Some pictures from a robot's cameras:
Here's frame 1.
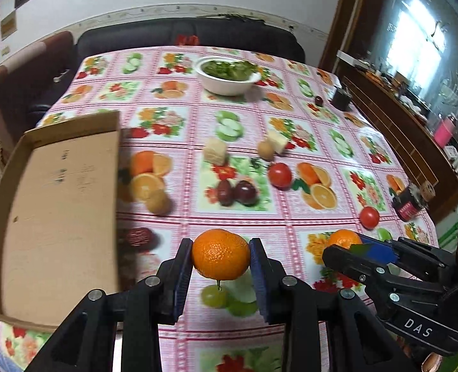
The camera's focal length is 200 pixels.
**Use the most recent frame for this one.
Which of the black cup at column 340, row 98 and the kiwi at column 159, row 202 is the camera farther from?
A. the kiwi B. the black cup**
B.

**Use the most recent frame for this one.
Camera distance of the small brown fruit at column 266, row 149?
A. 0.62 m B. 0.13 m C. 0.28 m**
C.

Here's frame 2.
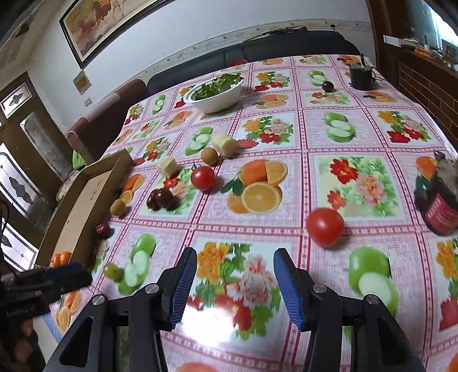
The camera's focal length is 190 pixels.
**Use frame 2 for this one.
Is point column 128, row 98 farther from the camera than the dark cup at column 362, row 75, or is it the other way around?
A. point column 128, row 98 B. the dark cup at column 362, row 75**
A.

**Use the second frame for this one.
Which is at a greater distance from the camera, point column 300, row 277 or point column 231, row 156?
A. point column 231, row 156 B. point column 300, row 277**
A.

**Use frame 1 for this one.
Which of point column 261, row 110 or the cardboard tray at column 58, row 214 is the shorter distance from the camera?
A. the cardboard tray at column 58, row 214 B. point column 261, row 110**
A.

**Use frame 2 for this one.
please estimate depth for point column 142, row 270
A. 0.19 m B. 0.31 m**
A.

